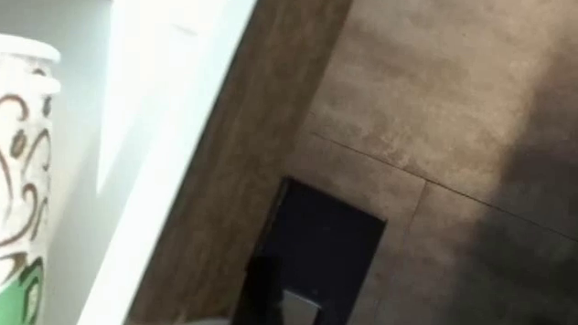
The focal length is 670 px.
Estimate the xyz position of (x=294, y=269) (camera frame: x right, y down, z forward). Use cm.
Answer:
(0.9, 15.0, 92.8)

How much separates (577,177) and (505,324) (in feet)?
0.796

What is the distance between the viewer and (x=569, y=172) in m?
0.967

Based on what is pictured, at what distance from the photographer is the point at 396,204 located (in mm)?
968

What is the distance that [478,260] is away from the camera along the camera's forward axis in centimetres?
95.7

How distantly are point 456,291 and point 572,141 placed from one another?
11.09 inches

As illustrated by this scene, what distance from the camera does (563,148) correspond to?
3.183ft

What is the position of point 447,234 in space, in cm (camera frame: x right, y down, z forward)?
(23.2, 10.5, 96.2)

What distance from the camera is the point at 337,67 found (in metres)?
0.988

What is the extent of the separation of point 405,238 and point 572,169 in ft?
0.884

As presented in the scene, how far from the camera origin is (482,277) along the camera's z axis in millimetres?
954

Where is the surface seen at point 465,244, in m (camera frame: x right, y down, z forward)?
(0.258, 0.120, 0.960)

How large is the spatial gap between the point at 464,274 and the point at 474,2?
402 millimetres

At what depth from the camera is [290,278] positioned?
0.928m

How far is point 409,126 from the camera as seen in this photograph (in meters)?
0.978

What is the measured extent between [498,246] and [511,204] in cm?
6.5

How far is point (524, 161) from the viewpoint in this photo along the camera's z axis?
0.969 meters

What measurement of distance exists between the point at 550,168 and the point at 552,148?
30 mm
